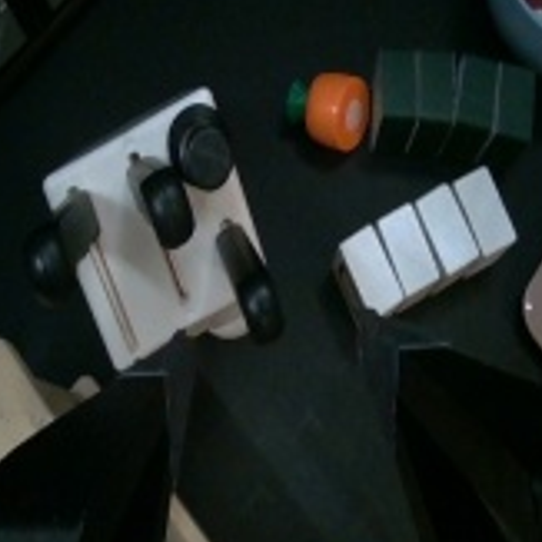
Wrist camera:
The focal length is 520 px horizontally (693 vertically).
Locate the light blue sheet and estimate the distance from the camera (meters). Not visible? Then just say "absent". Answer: absent
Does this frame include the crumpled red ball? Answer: Nope
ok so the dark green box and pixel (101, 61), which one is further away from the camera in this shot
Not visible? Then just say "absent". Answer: Pixel (101, 61)
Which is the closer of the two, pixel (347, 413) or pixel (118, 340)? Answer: Pixel (118, 340)
